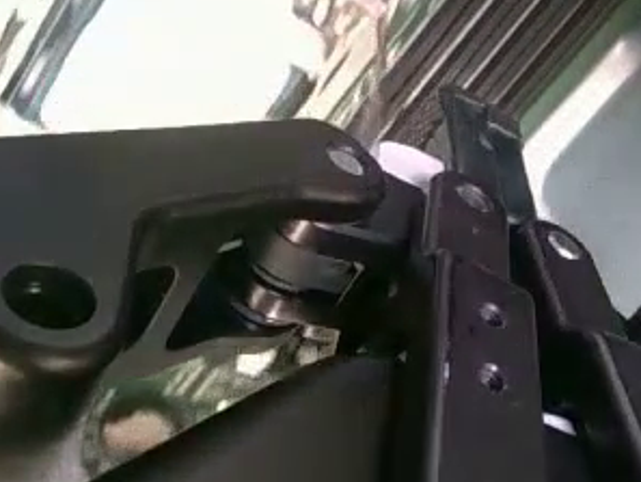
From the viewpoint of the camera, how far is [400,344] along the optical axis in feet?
0.307

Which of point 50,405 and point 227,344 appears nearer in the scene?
point 50,405

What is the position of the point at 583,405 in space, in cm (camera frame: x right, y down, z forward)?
(2.8, 1.8, 9.1)

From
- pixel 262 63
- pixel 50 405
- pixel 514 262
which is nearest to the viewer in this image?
pixel 50 405

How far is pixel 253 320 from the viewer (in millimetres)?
107

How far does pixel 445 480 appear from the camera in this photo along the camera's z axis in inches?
2.68

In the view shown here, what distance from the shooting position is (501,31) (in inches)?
7.92

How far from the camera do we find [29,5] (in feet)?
0.587

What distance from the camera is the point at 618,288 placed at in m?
0.191

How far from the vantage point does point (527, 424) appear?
7.8cm

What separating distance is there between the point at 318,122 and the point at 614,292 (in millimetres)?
107

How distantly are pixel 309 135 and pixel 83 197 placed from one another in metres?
0.036

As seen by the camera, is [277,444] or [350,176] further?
[350,176]

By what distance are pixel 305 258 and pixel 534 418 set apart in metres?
0.036

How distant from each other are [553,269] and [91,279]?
0.204 feet

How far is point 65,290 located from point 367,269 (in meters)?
0.044

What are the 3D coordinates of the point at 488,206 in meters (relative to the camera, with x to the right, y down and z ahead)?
(0.024, -0.005, 0.119)

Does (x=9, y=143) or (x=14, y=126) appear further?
(x=14, y=126)

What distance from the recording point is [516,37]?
0.203m

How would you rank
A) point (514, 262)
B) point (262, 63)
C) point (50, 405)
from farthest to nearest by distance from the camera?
point (262, 63)
point (514, 262)
point (50, 405)

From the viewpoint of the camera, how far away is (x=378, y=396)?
0.084 m

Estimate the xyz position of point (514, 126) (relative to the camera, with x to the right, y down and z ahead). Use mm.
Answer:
(35, -20, 149)
